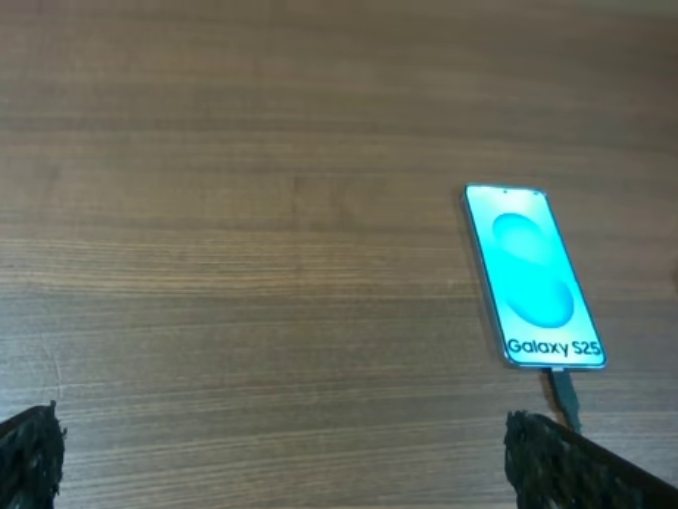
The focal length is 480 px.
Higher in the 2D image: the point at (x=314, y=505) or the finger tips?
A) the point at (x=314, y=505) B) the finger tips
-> B
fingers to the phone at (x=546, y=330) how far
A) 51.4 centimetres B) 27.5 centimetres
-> B
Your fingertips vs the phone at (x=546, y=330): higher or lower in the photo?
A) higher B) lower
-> B
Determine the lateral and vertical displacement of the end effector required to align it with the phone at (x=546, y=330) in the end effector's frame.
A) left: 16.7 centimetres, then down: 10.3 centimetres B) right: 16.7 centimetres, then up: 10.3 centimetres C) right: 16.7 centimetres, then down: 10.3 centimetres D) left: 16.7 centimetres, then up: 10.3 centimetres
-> C
